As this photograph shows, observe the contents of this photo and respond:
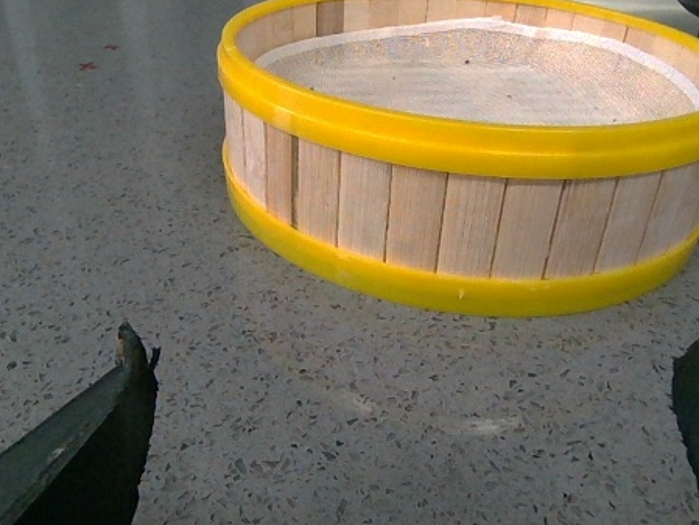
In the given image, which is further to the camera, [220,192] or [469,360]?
[220,192]

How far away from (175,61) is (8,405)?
1.056ft

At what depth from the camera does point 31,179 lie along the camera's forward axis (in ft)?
0.913

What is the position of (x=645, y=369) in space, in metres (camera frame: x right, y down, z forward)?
(0.092, 0.033, 0.192)

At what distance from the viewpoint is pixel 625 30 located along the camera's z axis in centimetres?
31.8

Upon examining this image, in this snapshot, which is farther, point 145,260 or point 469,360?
point 145,260

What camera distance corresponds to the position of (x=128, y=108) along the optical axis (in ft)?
1.159

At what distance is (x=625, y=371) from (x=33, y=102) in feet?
1.117

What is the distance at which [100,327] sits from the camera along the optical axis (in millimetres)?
197

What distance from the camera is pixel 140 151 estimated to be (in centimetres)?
30.6

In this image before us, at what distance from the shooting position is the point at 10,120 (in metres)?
0.334

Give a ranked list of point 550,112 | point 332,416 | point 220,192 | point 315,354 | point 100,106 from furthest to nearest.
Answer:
1. point 100,106
2. point 550,112
3. point 220,192
4. point 315,354
5. point 332,416

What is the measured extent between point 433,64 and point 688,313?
20.2 cm

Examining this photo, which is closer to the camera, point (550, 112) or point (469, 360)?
point (469, 360)

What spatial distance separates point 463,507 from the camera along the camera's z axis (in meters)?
0.150

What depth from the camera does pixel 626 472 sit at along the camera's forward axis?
15.9 centimetres

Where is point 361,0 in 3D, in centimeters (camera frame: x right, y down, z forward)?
(0.7, -14.6, 34.3)

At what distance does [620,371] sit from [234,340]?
12.0 centimetres

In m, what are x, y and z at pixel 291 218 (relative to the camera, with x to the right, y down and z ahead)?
(-0.020, -0.016, 0.220)

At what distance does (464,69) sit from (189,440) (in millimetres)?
265

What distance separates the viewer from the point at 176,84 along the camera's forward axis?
15.33 inches

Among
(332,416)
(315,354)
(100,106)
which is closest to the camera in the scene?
(332,416)

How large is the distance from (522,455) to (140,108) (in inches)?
11.35
